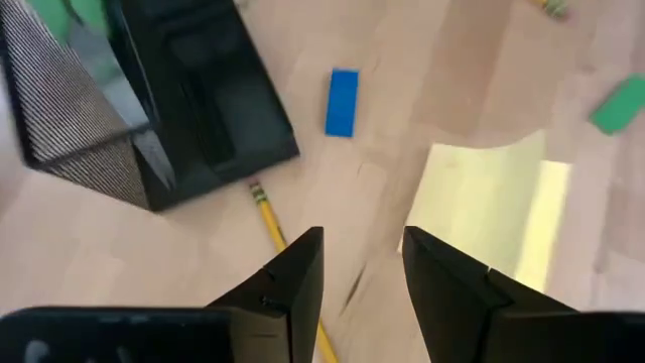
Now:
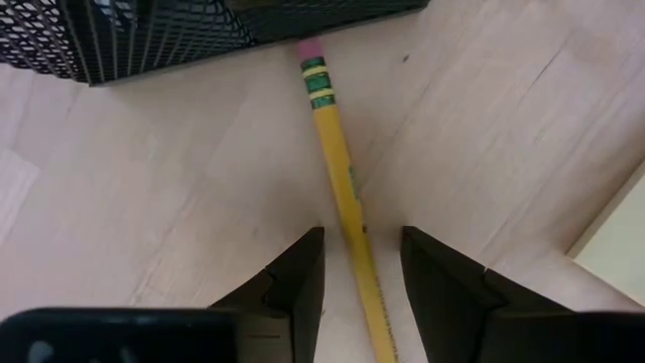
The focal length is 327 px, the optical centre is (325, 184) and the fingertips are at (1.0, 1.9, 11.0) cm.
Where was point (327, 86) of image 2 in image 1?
[262, 193]
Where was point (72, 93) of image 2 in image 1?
[144, 218]
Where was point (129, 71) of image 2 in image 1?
[171, 202]
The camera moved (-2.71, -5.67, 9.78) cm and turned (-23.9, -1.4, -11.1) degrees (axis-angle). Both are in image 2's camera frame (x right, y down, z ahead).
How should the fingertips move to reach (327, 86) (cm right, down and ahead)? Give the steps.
In image 1: (262, 193)
Lens distortion: small
With the camera's turn undone = (262, 193) rotated by (23.9, 1.4, 11.1) degrees = (279, 38)
Parallax in x = 279 - 327 = -48 px
Pixels from centre = 279 - 325 = -46 px
Depth = (focal length · move right - pixels from centre · move ahead) / parallax = (327 · (-2.71) - (-46) · 9.78) / (-48) = (-886.17 - (-449.88)) / (-48) = -436.29 / (-48) = 9.1 cm
Right of the camera = (x - centre x) · depth / focal length = (327 - 325) · 9.1 / 327 = 0.1 cm
Down from the camera = (y - centre y) · depth / focal length = (86 - 184) · 9.1 / 327 = -2.7 cm
Offset = (right, down, depth) - fingertips = (0.1, -2.7, 9.1) - (1.0, 1.9, 11.0) = (-0.9, -4.6, -1.9) cm
Is that point where the fingertips would close? no
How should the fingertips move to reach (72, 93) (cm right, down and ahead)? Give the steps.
In image 1: (144, 218)
Lens distortion: small
With the camera's turn undone = (144, 218) rotated by (23.9, 1.4, 11.1) degrees = (153, 41)
Parallax in x = 153 - 72 = 81 px
Pixels from centre = 153 - 325 = -172 px
Depth = (focal length · move right - pixels from centre · move ahead) / parallax = (327 · (-2.71) - (-172) · 9.78) / 81 = (-886.17 - (-1682.16)) / 81 = 795.99 / 81 = 9.8 cm
Right of the camera = (x - centre x) · depth / focal length = (72 - 325) · 9.8 / 327 = -7.6 cm
Down from the camera = (y - centre y) · depth / focal length = (93 - 184) · 9.8 / 327 = -2.7 cm
Offset = (right, down, depth) - fingertips = (-7.6, -2.7, 9.8) - (1.0, 1.9, 11.0) = (-8.6, -4.6, -1.2) cm
Is that point where the fingertips would close? no
